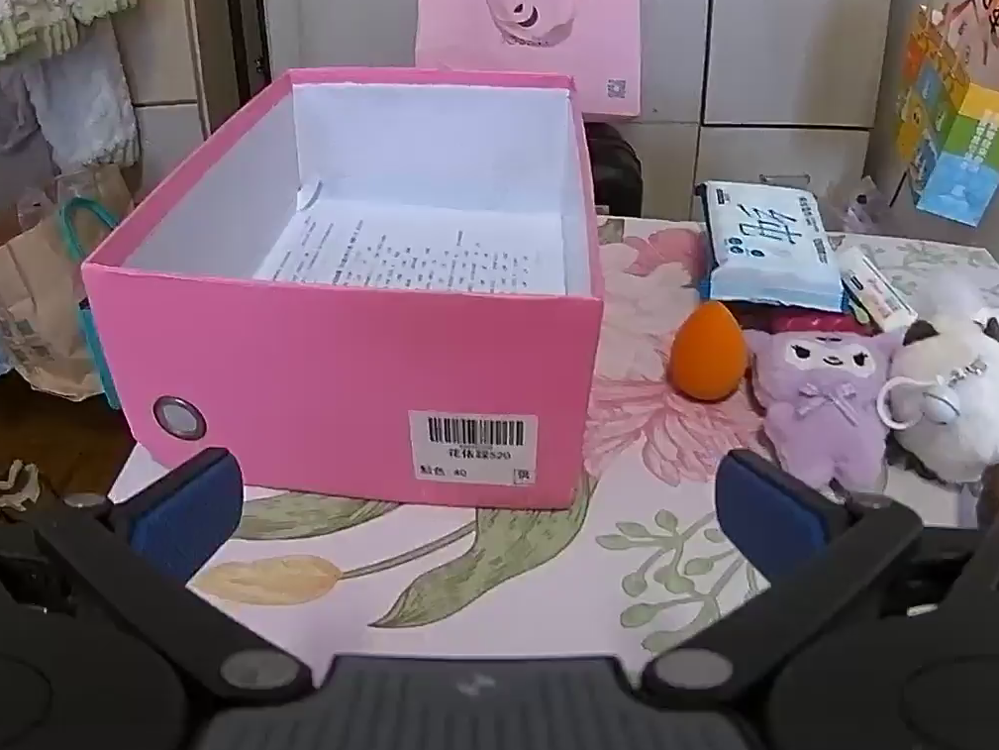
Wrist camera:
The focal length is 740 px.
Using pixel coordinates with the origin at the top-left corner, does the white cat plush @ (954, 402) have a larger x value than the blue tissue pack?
yes
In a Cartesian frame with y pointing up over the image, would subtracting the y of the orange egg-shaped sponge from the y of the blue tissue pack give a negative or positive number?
positive
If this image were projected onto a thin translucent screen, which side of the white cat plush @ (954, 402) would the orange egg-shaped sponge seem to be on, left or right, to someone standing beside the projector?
left
